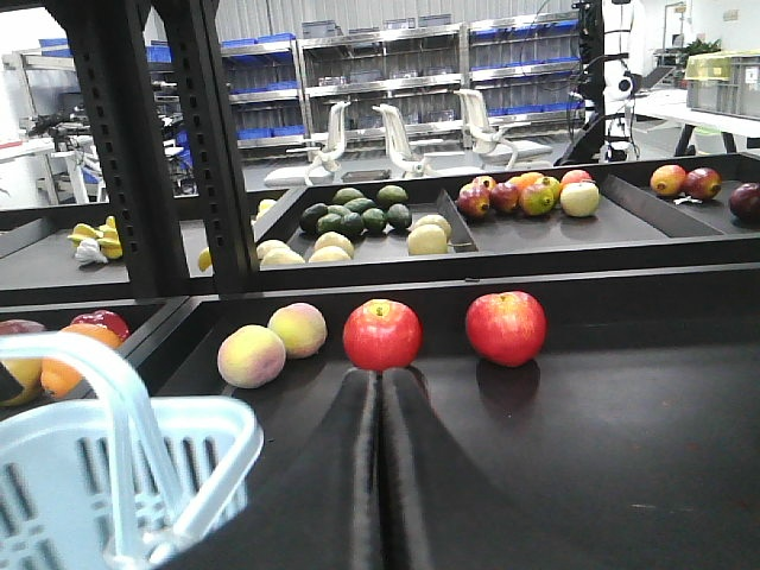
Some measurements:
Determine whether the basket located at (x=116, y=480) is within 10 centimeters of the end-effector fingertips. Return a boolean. false
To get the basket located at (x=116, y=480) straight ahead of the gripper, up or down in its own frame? down
